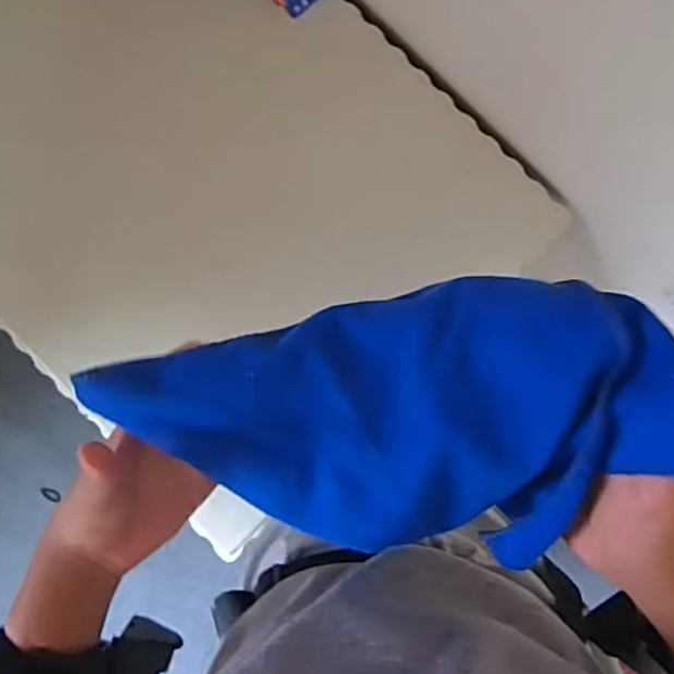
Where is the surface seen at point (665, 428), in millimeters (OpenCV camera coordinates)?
(141, 39, 277)

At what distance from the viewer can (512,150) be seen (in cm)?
80.0

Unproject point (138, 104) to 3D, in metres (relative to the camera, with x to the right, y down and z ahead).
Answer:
(-0.244, -0.286, 0.806)

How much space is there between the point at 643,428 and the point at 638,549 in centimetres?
6.2

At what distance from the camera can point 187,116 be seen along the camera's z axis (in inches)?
32.45

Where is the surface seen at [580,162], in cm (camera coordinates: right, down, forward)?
(28.8, -20.7, 76.9)

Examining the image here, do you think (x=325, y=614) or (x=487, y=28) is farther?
(x=487, y=28)

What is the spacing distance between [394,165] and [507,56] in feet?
0.590

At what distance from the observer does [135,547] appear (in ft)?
1.298

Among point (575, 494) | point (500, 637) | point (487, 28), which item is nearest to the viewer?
point (575, 494)

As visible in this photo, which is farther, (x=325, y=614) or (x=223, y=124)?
(x=223, y=124)

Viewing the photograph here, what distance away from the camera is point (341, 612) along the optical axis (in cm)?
36.6

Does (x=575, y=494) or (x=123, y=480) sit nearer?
(x=575, y=494)

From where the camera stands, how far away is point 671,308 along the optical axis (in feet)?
2.475

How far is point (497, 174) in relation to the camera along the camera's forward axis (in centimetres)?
79.5

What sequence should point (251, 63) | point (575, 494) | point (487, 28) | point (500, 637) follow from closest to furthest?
point (575, 494)
point (500, 637)
point (487, 28)
point (251, 63)

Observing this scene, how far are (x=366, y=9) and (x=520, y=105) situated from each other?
0.222 m

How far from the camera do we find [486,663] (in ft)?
1.085

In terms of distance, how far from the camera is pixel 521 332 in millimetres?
308

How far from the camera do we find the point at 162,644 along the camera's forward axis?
41.5 centimetres

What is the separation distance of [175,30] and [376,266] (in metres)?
0.381

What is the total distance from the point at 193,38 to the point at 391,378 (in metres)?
0.649

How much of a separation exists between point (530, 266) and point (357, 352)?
0.508 metres
